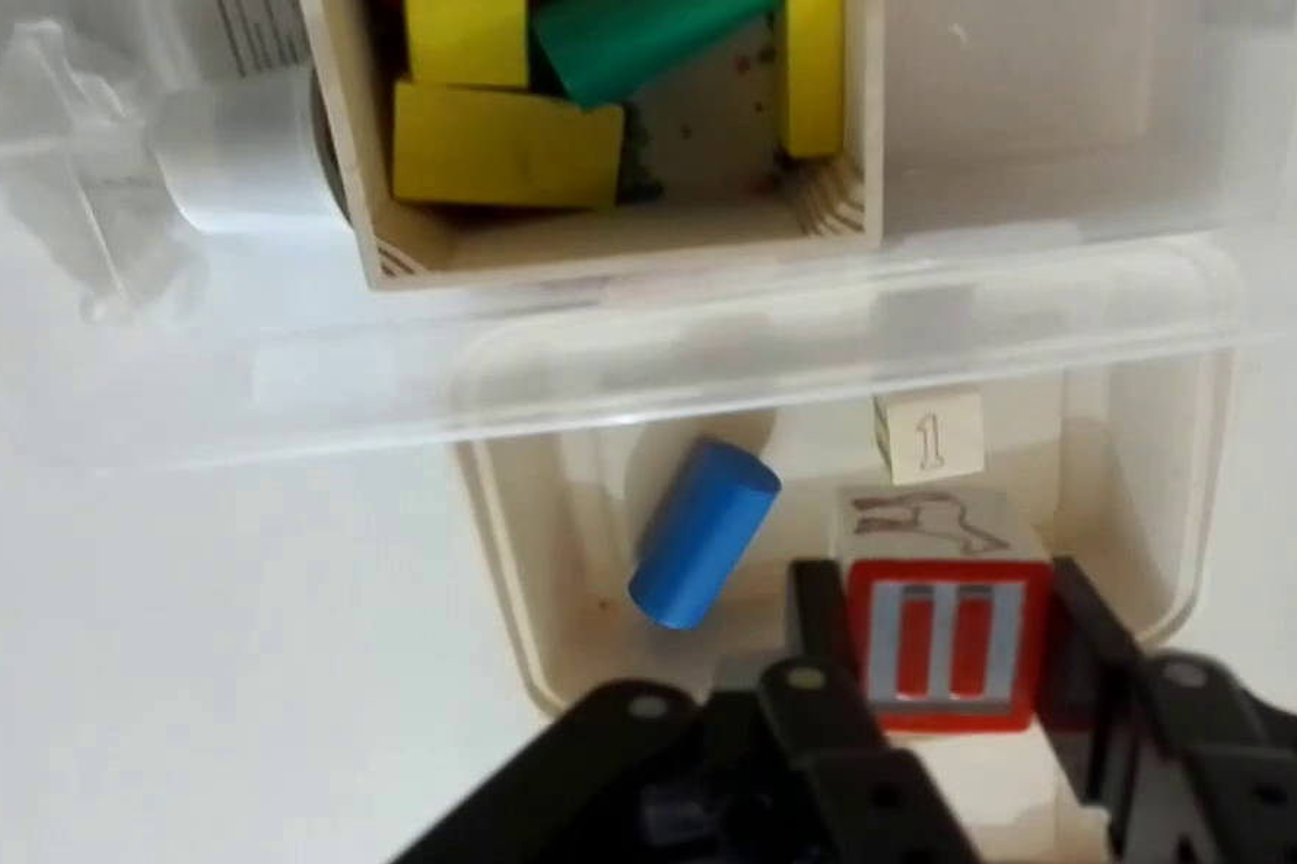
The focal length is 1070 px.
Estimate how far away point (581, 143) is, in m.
0.290
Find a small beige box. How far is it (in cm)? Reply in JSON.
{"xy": [668, 250], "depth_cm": 27.9}
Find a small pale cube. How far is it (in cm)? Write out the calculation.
Position in the image: (937, 438)
Edge pixels: (878, 440), (984, 432)
Apparent size = √((984 − 878)² + (440 − 432)²) = 106 px
True size ≈ 3.9 cm
Depth = focal length × true size ÷ apparent size = 1070 × 3.9 ÷ 106 = 39.4 cm
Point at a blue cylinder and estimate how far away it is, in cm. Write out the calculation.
Position in the image: (706, 533)
Edge pixels: (652, 622), (742, 447)
Apparent size = √((742 − 652)² + (622 − 447)²) = 197 px
True size ≈ 7.0 cm
Depth = focal length × true size ÷ apparent size = 1070 × 7.0 ÷ 197 = 38.0 cm
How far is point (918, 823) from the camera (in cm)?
9.3
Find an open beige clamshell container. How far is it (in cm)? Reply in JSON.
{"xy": [587, 650], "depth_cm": 39.1}
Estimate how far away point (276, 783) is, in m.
0.436
